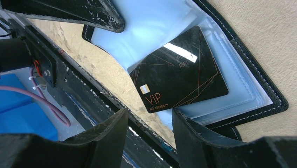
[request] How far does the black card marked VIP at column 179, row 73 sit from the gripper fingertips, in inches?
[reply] 1.9 inches.
